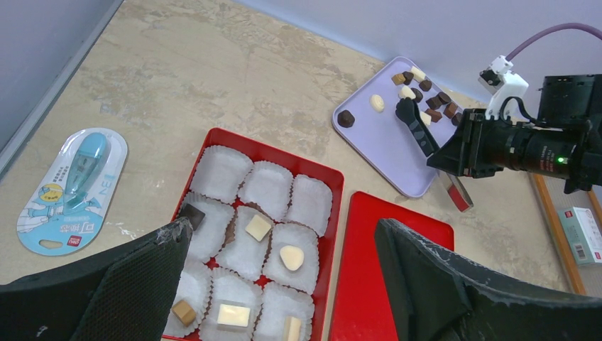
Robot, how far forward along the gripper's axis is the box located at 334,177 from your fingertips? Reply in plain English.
The approach-axis offset between the TCP and the box located at 334,177 is 21.8 centimetres.
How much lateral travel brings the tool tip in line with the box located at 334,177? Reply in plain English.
Centering the tool tip on the box located at 334,177 calls for a sideways translation of 5.0 centimetres to the right.
